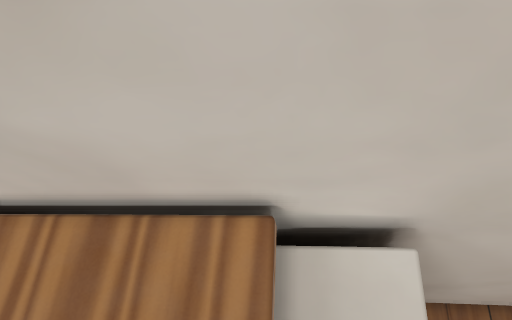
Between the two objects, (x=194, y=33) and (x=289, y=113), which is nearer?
(x=194, y=33)

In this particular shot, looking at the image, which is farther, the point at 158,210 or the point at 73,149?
the point at 158,210

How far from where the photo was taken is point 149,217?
0.54 metres

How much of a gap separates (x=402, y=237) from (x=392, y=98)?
15.97 inches

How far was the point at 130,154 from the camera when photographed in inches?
16.70

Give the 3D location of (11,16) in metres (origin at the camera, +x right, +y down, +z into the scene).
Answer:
(-0.162, -0.095, 0.254)

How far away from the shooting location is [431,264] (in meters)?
0.81

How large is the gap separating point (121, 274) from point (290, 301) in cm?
23.3

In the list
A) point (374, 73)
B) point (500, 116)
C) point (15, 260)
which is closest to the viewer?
point (374, 73)

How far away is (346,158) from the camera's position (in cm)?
40.6

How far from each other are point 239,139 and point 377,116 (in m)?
0.13

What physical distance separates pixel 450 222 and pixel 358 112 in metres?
0.34

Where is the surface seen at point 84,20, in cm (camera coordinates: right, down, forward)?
(-11.4, -9.3, 25.3)

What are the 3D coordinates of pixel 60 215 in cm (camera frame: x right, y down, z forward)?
(-28.5, 8.1, 55.7)

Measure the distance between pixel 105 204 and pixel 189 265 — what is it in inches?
6.94

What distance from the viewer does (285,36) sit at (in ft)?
0.84

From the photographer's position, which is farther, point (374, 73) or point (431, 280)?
point (431, 280)

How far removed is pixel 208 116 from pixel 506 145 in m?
0.28

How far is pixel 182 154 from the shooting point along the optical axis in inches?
16.44

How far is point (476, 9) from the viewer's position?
0.753 feet

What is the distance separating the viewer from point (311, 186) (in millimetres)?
476

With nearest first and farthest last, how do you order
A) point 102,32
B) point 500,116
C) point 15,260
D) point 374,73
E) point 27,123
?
point 102,32
point 374,73
point 500,116
point 27,123
point 15,260

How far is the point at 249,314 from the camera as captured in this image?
45.9 cm
